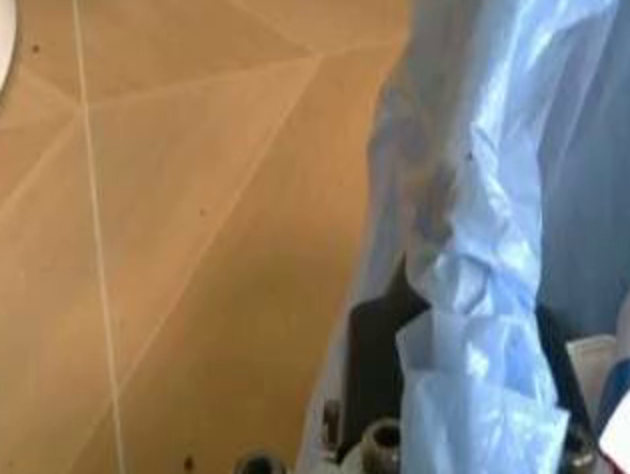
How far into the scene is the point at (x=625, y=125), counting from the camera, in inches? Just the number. 7.0
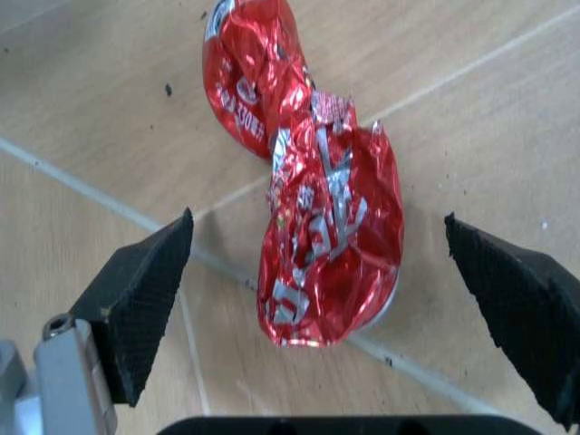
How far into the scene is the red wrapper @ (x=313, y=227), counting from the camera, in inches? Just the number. 4.5
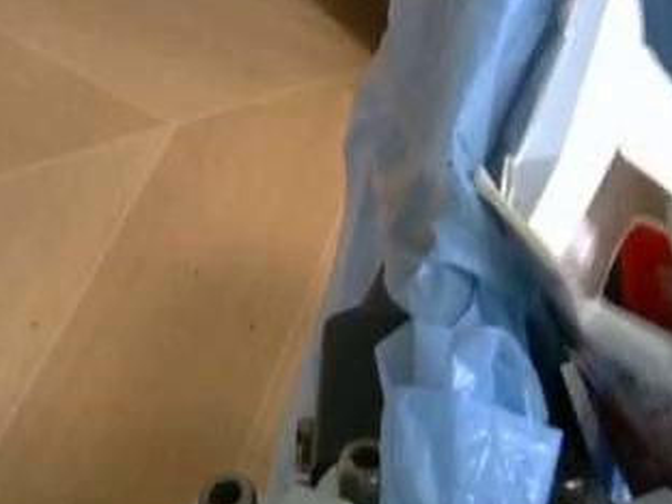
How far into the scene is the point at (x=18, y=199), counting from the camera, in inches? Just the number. 20.5
